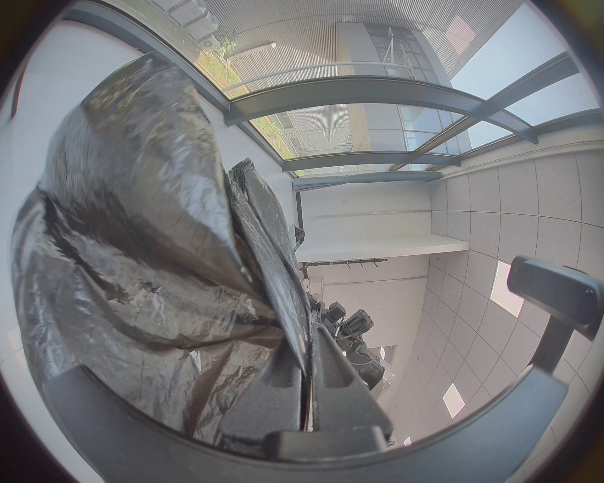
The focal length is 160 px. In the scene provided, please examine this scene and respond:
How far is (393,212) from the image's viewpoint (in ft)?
9.09

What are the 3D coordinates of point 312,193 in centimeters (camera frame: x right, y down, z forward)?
(20.5, -91.0, 299.6)

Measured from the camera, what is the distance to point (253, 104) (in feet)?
2.60

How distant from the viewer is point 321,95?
0.73 meters

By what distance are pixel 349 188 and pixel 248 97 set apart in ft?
7.90

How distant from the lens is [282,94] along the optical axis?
75.9cm

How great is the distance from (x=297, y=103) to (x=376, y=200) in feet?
8.10

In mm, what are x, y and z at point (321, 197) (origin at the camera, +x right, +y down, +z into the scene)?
(361, -826, 2973)

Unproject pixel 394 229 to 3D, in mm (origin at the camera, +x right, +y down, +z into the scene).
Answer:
(1719, -241, 2777)

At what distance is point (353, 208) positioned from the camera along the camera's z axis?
2.89 meters

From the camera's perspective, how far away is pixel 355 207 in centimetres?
288.5

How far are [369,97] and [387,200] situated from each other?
2365 mm

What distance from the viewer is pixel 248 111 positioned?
804 millimetres

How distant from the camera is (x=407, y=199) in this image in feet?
8.77

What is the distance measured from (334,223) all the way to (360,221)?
0.47 meters

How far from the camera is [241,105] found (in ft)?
2.62
